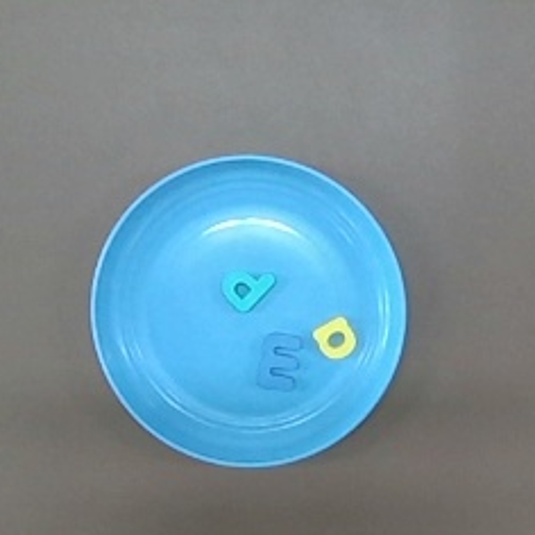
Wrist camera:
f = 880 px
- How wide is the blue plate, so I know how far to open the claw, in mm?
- about 198 mm
